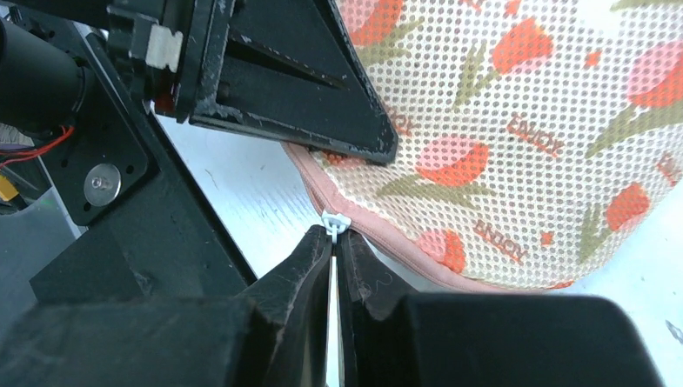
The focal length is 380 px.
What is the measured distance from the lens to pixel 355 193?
0.15m

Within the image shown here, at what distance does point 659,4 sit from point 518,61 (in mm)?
64

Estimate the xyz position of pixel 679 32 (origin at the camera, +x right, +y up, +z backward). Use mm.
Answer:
(140, 67, -155)

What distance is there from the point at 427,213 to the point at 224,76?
9.8 cm

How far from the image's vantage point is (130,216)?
0.25m

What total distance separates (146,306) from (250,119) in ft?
0.29

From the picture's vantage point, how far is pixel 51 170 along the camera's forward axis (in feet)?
0.88

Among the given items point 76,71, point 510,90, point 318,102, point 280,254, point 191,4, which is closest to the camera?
point 191,4

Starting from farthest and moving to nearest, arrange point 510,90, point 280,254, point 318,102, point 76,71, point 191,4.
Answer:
point 76,71 > point 280,254 > point 510,90 > point 318,102 > point 191,4

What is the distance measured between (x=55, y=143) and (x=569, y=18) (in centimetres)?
31.4

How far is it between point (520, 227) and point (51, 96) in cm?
29.3

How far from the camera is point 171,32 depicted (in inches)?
3.71

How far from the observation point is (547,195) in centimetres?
15.8

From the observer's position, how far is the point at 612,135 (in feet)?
0.51

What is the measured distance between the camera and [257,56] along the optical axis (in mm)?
118

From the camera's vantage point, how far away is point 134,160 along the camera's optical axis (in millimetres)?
254

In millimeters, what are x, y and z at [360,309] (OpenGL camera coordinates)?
(4, -22, -72)

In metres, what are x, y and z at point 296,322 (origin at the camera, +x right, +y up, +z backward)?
(-0.008, -0.023, -0.068)

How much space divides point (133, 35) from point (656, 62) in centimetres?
19.4

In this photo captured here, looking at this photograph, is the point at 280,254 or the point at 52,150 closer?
the point at 280,254

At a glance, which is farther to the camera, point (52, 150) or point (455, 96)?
point (52, 150)

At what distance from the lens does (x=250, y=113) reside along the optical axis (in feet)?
0.40

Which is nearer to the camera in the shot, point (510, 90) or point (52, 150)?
point (510, 90)
